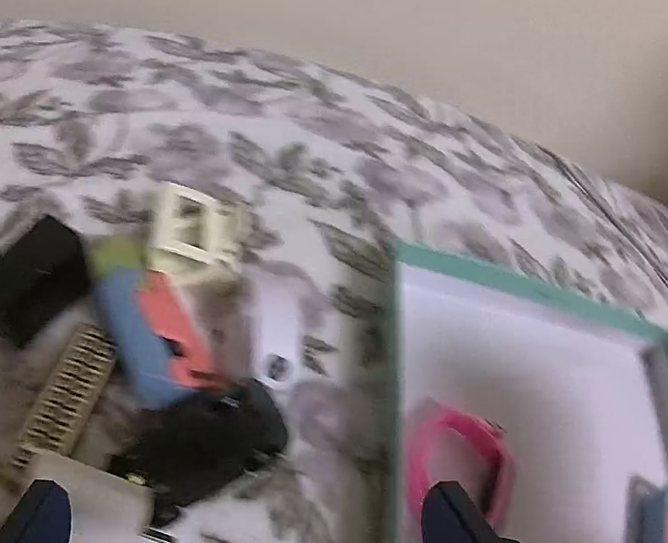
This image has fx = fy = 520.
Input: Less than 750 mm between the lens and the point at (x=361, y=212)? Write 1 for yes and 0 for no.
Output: 1
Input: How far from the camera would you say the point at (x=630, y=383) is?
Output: 312 mm
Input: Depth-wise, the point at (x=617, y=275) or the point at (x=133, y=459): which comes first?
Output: The point at (x=133, y=459)
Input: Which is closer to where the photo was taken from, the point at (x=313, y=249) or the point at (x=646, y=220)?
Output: The point at (x=313, y=249)
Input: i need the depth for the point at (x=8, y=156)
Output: 288 mm
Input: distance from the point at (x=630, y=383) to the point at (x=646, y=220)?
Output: 264 mm
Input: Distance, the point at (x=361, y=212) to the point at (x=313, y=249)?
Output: 54 mm
